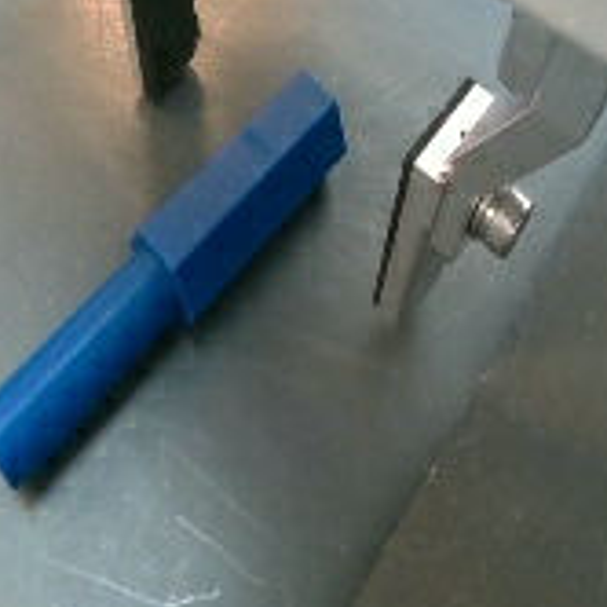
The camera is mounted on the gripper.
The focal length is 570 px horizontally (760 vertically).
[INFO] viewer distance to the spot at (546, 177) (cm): 16.8
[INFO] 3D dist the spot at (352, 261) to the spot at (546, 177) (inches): 2.4
